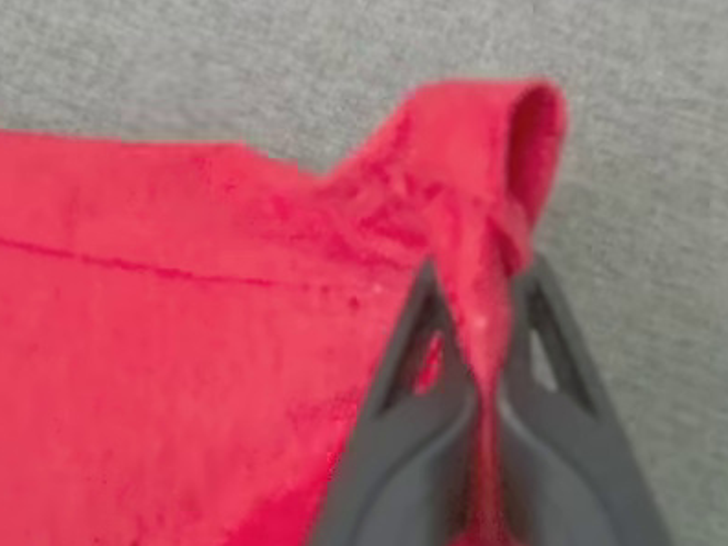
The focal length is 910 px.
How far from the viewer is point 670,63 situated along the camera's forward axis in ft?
0.53

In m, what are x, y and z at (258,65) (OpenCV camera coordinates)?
(-0.020, -0.040, 0.175)

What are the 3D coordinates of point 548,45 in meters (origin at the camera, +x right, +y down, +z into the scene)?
(0.035, -0.043, 0.165)

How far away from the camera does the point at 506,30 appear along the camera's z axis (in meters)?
0.17

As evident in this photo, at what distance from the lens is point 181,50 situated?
0.18 metres

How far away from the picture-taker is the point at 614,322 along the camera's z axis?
154mm

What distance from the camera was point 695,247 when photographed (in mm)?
154

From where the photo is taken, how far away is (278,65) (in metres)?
0.17

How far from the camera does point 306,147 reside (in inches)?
6.68

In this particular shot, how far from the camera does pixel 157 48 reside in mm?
180

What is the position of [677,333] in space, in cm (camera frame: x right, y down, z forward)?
(5.5, 1.1, 15.2)

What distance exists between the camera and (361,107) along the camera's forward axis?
17.0 centimetres
